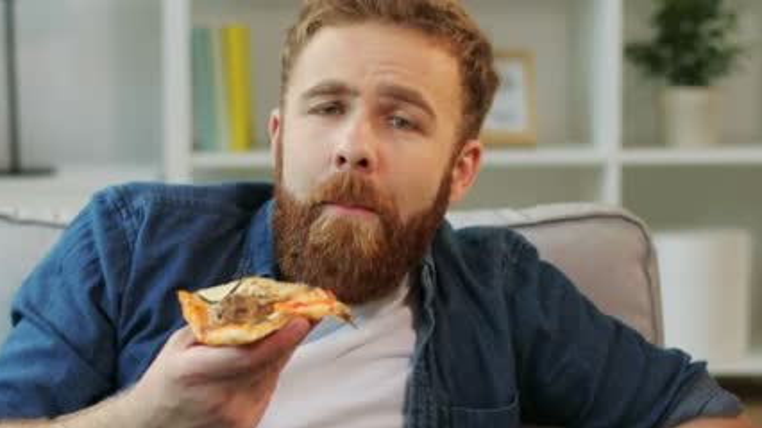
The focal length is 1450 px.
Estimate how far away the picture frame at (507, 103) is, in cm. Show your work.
Edge pixels: (509, 48), (509, 146)
Real span ≈ 23.5 cm
Span in pixels = 146 - 48 = 98 px
Depth = focal length × real span / span in pixels = 1450 × 23.5 / 98 = 347.7 cm
